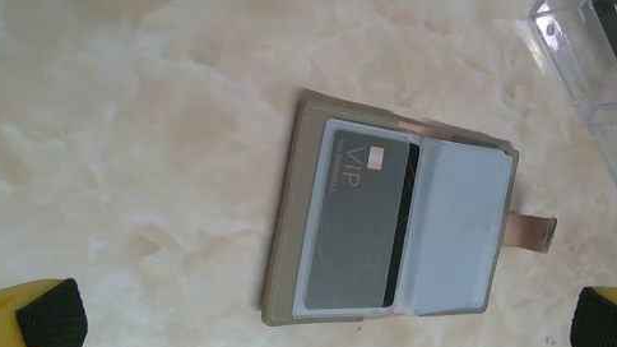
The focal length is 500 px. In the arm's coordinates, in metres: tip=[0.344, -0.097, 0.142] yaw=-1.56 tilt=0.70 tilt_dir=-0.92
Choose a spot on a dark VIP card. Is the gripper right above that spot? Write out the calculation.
Dark VIP card: at (371, 169)
Spot straight below the gripper: (148, 194)
Offset right in the image ≈ 0.104 m
Offset up in the image ≈ 0.004 m
Image right, in the arm's axes = (cos(yaw), sin(yaw)) = (cos(-1.56), sin(-1.56)) = (0.011, -1.000)
Image up, in the arm's axes = (-sin(yaw), cos(yaw)) = (1.000, 0.011)
Move = offset right × image right + offset up × image up = 0.104 × (0.011, -1.000) + 0.004 × (1.000, 0.011) = (0.005, -0.104) m
New position = tip + move = (0.344, -0.097) + (0.005, -0.104) = (0.349, -0.201) m
Distance to move = √(0.005² + (-0.104)²) = 0.104 m
Lined up (within 0.02 m)? 0.104 ≥ 0.02, so no
